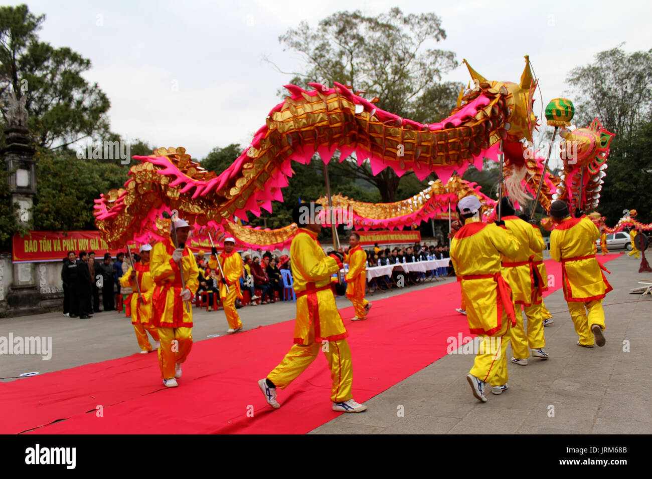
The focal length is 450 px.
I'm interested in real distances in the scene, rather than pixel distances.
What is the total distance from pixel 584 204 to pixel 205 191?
7.03 metres

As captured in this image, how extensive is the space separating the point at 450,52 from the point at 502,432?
2627cm

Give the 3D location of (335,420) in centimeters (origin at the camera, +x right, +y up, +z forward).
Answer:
(7, -132, 329)

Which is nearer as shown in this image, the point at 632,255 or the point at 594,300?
the point at 594,300

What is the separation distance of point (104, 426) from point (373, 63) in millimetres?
24269

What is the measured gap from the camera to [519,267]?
458 cm

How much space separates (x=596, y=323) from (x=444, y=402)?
7.58 feet

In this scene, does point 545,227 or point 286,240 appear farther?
point 286,240

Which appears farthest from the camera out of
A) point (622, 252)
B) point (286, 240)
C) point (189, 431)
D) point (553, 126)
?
point (622, 252)

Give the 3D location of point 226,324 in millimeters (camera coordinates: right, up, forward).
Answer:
(-1877, -1612, 8562)

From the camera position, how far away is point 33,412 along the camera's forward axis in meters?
3.89

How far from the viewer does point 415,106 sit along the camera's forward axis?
2538cm

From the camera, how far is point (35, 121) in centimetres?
2011

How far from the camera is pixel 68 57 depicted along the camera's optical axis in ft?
79.2

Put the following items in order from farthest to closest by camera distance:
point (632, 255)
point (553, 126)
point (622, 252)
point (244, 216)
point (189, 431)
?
point (622, 252) → point (632, 255) → point (553, 126) → point (244, 216) → point (189, 431)

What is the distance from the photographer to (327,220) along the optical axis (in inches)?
164

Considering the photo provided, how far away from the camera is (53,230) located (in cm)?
1187

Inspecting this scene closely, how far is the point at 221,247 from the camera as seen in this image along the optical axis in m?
13.8

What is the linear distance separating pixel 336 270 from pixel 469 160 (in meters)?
1.59

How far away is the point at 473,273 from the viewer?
3.67m

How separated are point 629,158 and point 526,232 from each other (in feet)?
94.7

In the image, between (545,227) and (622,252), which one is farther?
(622,252)

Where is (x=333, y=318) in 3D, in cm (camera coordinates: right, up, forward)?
(6, -61, 353)
